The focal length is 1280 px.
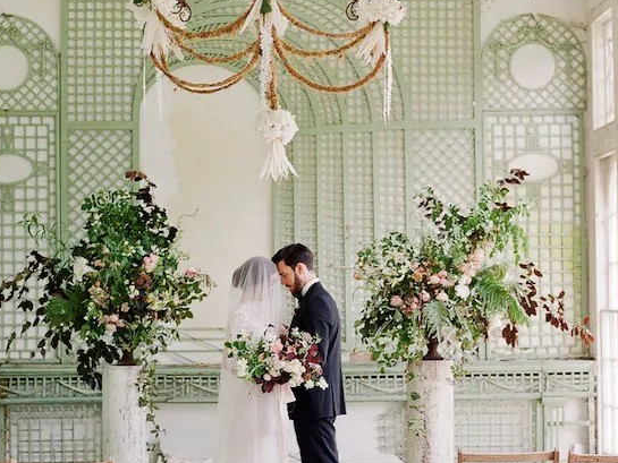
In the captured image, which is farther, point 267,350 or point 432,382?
point 432,382

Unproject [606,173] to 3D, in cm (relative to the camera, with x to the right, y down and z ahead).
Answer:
(242, -47, 1038)

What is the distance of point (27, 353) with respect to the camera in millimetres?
10401

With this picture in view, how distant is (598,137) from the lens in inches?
406

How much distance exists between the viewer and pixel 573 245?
10575 mm

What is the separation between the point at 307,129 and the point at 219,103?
0.77 meters

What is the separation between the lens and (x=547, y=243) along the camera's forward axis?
1057 centimetres

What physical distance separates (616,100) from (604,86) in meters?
0.56

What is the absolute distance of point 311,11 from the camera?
10.6 metres

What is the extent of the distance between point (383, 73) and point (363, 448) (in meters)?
3.08

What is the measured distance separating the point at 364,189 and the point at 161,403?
2415 mm

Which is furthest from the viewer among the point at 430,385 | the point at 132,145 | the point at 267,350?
the point at 132,145

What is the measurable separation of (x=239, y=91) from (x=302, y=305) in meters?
3.50

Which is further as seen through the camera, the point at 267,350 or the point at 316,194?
the point at 316,194

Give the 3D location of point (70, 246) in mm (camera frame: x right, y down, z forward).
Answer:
(-1942, 123, 10514)

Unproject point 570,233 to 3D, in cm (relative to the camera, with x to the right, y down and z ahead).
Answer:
(218, 2, 1058)

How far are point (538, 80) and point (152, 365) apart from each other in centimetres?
411

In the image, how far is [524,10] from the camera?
10.7m

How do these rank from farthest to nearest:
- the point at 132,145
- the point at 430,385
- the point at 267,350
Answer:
the point at 132,145 > the point at 430,385 > the point at 267,350

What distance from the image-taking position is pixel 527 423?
404 inches

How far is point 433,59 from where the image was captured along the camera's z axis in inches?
417

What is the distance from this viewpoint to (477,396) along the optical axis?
1019 cm

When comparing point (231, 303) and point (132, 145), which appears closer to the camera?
point (231, 303)
